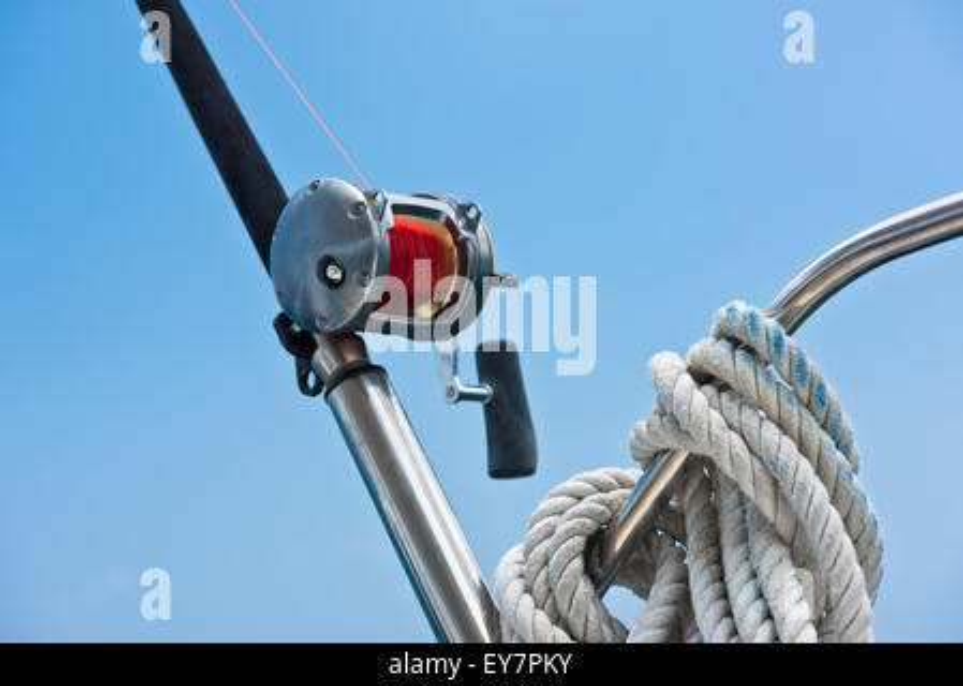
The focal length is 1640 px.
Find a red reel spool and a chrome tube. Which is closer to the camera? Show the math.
Red reel spool: pixel (419, 266), depth ~ 114.4 cm
Chrome tube: pixel (406, 494), depth ~ 101.2 cm
Comparison: 101.2 < 114.4
Closer to the camera: chrome tube
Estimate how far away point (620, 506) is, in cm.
95.5
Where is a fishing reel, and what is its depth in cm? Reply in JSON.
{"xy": [399, 292], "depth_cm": 112.2}
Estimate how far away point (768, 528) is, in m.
0.897
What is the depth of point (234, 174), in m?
1.251
